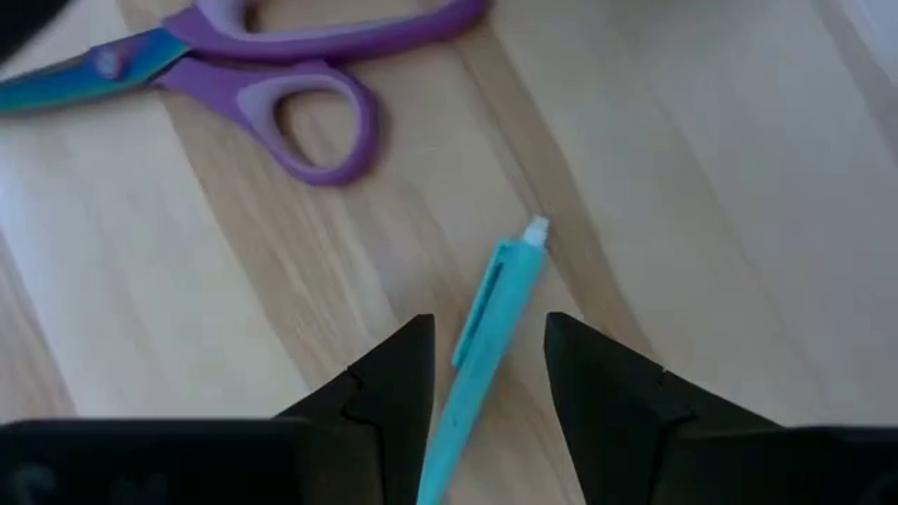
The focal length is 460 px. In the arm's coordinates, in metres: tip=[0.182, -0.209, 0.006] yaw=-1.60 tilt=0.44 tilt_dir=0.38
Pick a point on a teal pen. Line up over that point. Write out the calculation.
Teal pen: at (484, 330)
Spot straight below the gripper: (499, 329)
Gap right in the picture ≈ -0.005 m
Gap up in the picture ≈ 0.000 m
Picture right, in the arm's axes = (cos(yaw), sin(yaw)) = (cos(-1.60), sin(-1.60)) = (-0.029, -1.000)
Picture up, in the arm's axes = (-sin(yaw), cos(yaw)) = (1.000, -0.029)
Move = gap right · picture right + gap up · picture up = -0.005 · (-0.029, -1.000) + 0.000 · (1.000, -0.029) = (0.000, 0.005) m
Goal = tip + move = (0.182, -0.209) + (0.000, 0.005) = (0.182, -0.204) m
Distance to move = √(0.000² + 0.005²) = 0.005 m
Lined up to begin with (within 0.02 m)? 0.005 < 0.02, so yes
